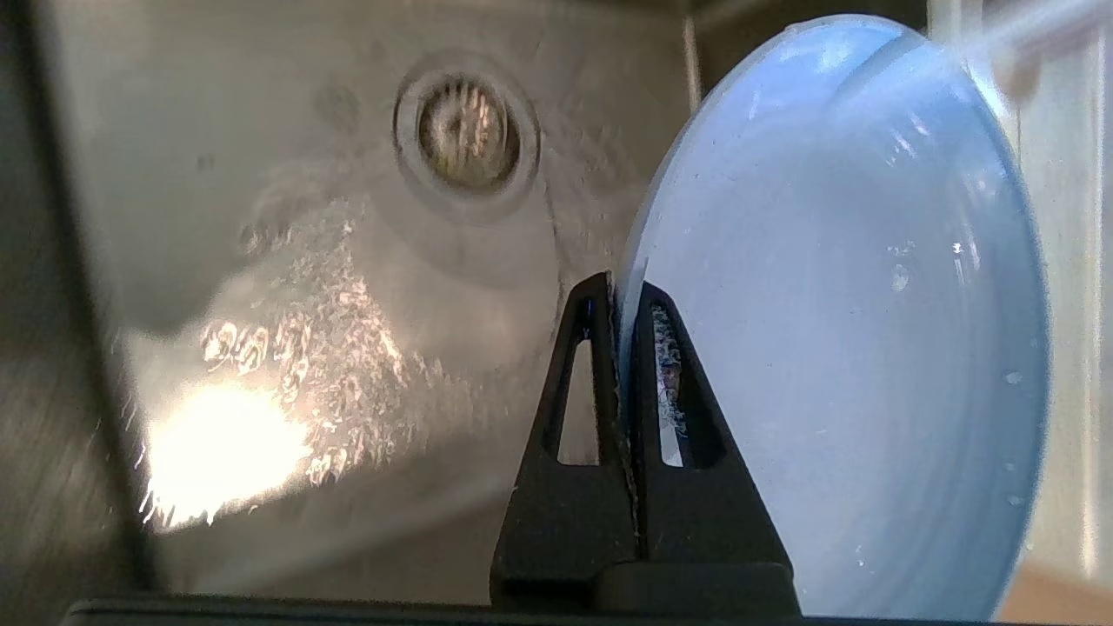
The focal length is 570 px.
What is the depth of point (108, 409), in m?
0.288
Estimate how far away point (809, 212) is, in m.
0.180
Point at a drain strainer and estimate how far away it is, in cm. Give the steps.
Pixel: (465, 123)
Edges: (466, 53), (466, 223)
Span in pixels = 223 − 53 = 170 px
Real span ≈ 11.7 cm
Depth = focal length × real span ÷ span in pixels = 570 × 11.7 ÷ 170 = 39.2 cm
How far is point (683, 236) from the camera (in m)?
0.154
